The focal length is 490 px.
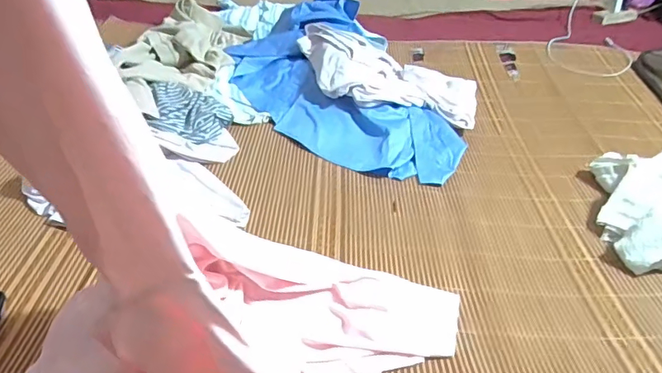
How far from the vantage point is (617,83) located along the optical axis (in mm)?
1164

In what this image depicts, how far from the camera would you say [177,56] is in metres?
1.069

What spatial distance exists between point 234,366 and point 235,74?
0.774 meters

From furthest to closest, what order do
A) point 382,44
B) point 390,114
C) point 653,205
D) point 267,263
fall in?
point 382,44 → point 390,114 → point 653,205 → point 267,263

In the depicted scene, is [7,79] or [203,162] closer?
[7,79]

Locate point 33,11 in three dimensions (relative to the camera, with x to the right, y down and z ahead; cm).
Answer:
(-16.8, -9.8, 27.5)

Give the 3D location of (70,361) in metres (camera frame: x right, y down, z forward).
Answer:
(-0.239, 0.160, 0.449)

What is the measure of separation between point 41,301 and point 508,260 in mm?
593

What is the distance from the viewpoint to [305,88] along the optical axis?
1.008 meters

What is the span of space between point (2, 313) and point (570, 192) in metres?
0.832

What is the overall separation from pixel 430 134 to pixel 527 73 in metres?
0.460

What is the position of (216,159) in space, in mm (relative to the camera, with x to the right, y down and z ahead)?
(-190, -45, 813)

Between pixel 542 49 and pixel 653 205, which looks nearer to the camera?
pixel 653 205

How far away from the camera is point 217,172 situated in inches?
31.00

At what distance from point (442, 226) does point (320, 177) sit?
0.691 ft

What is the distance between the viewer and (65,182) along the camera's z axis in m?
0.350

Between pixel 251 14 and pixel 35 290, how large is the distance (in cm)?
94.0

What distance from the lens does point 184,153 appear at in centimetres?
79.7

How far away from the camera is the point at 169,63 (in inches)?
41.74

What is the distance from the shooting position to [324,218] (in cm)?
71.6

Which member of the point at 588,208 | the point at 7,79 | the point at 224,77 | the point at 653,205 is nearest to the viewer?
the point at 7,79

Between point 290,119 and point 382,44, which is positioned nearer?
point 290,119

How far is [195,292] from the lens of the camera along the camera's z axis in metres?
0.349
